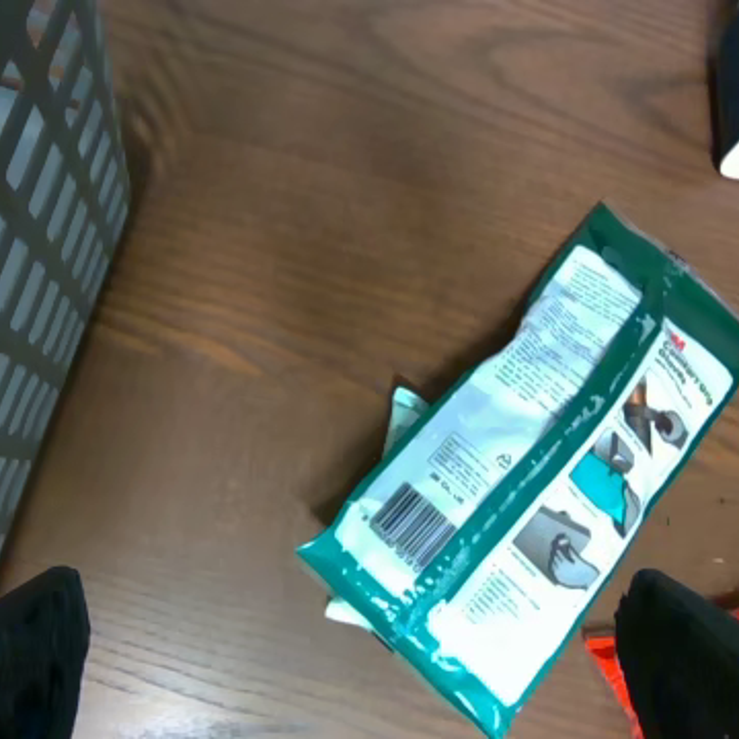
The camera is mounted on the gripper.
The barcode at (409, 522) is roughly 3.6 cm across.
